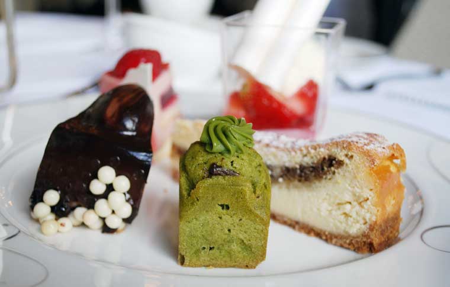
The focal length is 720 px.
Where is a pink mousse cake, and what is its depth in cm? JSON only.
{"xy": [154, 87], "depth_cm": 29.0}
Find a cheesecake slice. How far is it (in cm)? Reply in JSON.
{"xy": [327, 185], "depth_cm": 24.6}
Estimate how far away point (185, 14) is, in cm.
39.7
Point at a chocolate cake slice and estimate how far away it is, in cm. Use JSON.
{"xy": [96, 151], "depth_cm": 23.6}
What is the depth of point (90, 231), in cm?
23.9
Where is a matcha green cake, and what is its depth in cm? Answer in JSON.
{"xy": [223, 199], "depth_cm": 21.6}
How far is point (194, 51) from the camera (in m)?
0.365
